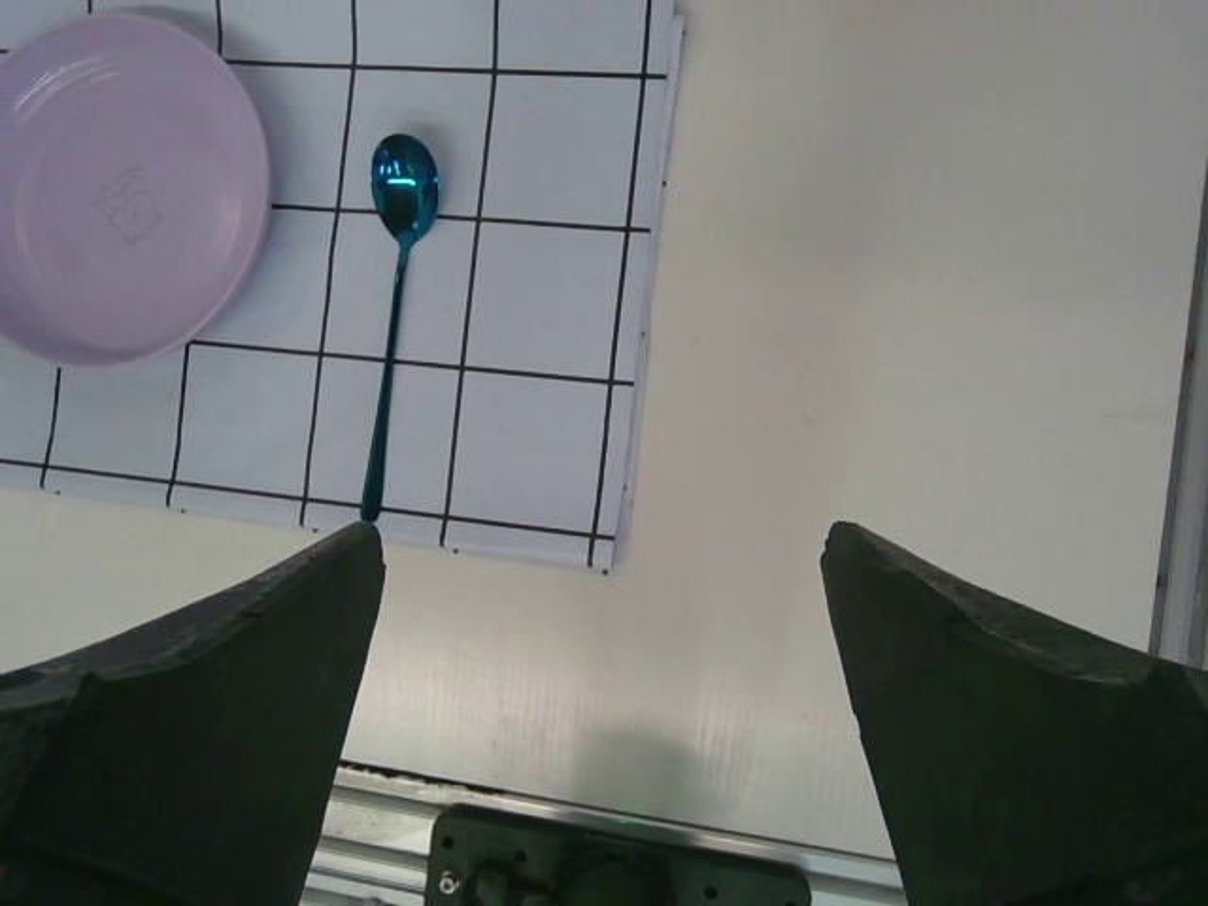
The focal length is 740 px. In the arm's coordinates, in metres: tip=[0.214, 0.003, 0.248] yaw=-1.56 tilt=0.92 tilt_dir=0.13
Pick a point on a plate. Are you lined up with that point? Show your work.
Plate: at (117, 185)
Spot straight below the gripper: (673, 490)
Error right in the image ~ -0.323 m
Error up in the image ~ 0.176 m
Image right, in the arm's axes = (cos(yaw), sin(yaw)) = (cos(-1.56), sin(-1.56)) = (0.011, -1.000)
Image up, in the arm's axes = (-sin(yaw), cos(yaw)) = (1.000, 0.011)
Move = error right * image right + error up * image up = -0.323 * (0.011, -1.000) + 0.176 * (1.000, 0.011) = (0.172, 0.325) m
New position = tip + move = (0.214, 0.003) + (0.172, 0.325) = (0.386, 0.328) m
Distance to move = sqrt(0.172**2 + 0.325**2) = 0.368 m
Lined up (within 0.02 m)? 0.368 >= 0.02, so no
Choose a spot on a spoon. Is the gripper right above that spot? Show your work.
Spoon: at (395, 284)
Spot straight below the gripper: (673, 490)
Error right in the image ~ -0.153 m
Error up in the image ~ 0.114 m
Image right, in the arm's axes = (cos(yaw), sin(yaw)) = (cos(-1.56), sin(-1.56)) = (0.011, -1.000)
Image up, in the arm's axes = (-sin(yaw), cos(yaw)) = (1.000, 0.011)
Move = error right * image right + error up * image up = -0.153 * (0.011, -1.000) + 0.114 * (1.000, 0.011) = (0.112, 0.154) m
New position = tip + move = (0.214, 0.003) + (0.112, 0.154) = (0.326, 0.157) m
Distance to move = sqrt(0.112**2 + 0.154**2) = 0.190 m
Lined up (within 0.02 m)? 0.190 >= 0.02, so no
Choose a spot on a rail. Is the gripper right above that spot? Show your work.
Rail: at (850, 865)
Spot straight below the gripper: (673, 490)
Error right in the image ~ 0.090 m
Error up in the image ~ -0.192 m
Image right, in the arm's axes = (cos(yaw), sin(yaw)) = (cos(-1.56), sin(-1.56)) = (0.011, -1.000)
Image up, in the arm's axes = (-sin(yaw), cos(yaw)) = (1.000, 0.011)
Move = error right * image right + error up * image up = 0.090 * (0.011, -1.000) + (-0.192) * (1.000, 0.011) = (-0.191, -0.092) m
New position = tip + move = (0.214, 0.003) + (-0.191, -0.092) = (0.023, -0.089) m
Distance to move = sqrt((-0.191)**2 + (-0.092)**2) = 0.212 m
Lined up (within 0.02 m)? 0.212 >= 0.02, so no
